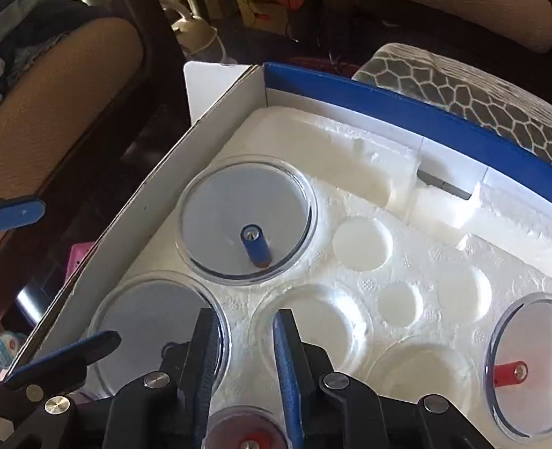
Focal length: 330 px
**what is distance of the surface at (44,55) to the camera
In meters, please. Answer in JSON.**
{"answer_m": 0.465}

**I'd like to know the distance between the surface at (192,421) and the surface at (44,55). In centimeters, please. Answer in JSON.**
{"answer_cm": 69.7}

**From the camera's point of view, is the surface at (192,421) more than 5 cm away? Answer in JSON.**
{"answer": true}

